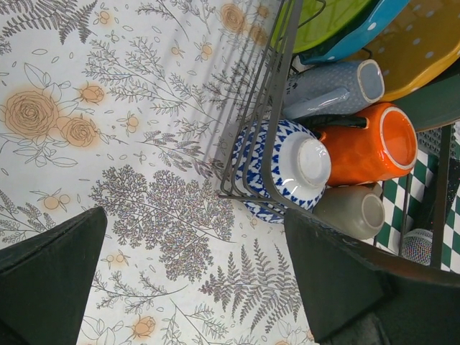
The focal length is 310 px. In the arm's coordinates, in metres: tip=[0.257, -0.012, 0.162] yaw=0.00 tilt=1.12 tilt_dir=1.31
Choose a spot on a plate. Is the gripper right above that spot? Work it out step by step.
Plate: at (366, 26)
Spot straight below the gripper: (114, 222)
Error right in the picture: about 0.183 m
Error up in the picture: about 0.175 m
Picture right, in the arm's axes = (cos(yaw), sin(yaw)) = (cos(0.00), sin(0.00)) = (1.000, 0.000)
Picture up, in the arm's axes = (-sin(yaw), cos(yaw)) = (0.000, 1.000)
Move = error right * picture right + error up * picture up = 0.183 * (1.000, 0.000) + 0.175 * (0.000, 1.000) = (0.183, 0.175) m
Target = tip + move = (0.257, -0.012) + (0.183, 0.175) = (0.440, 0.163) m
Length of the move = sqrt(0.183^2 + 0.175^2) = 0.253 m
Lined up (within 0.02 m)? 0.253 >= 0.02, so no
